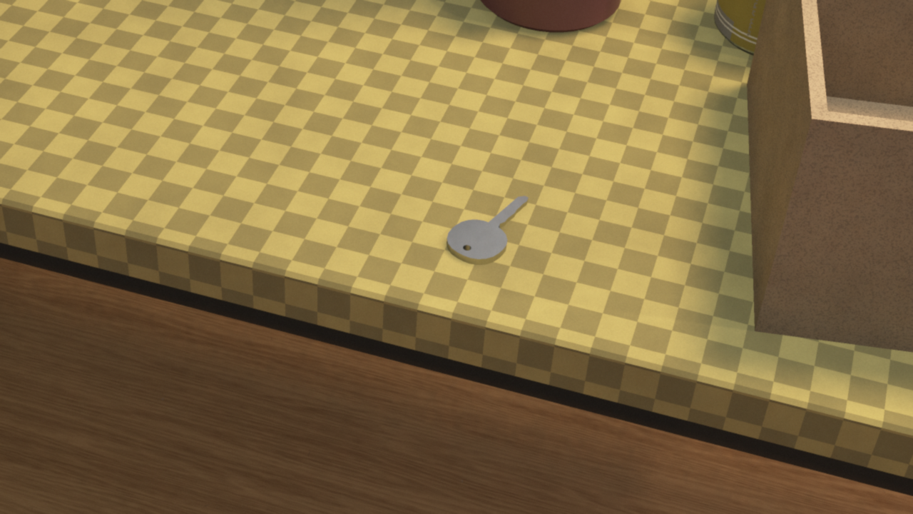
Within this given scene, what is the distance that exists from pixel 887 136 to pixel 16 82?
0.45 meters

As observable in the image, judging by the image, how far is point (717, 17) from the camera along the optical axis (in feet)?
2.85

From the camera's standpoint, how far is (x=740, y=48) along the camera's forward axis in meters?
0.86

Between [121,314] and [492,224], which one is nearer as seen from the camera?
[492,224]

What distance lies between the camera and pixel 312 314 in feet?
2.32

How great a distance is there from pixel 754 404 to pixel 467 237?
0.513 feet

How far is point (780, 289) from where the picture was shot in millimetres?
668

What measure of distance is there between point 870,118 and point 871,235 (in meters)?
0.06

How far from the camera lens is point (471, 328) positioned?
0.68m

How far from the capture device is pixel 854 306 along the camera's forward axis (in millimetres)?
669

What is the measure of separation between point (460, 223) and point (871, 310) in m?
0.20

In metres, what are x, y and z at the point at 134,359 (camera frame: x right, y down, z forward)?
(-0.374, 0.119, 1.743)

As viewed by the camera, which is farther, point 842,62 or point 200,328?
point 200,328

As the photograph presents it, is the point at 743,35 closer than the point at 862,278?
No

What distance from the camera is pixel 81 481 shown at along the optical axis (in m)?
1.60

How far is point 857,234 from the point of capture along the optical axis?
64.2 centimetres

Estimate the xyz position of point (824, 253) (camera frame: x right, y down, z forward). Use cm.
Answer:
(16.0, -0.2, 65.1)

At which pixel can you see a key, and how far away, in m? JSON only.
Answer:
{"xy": [483, 236], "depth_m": 0.718}
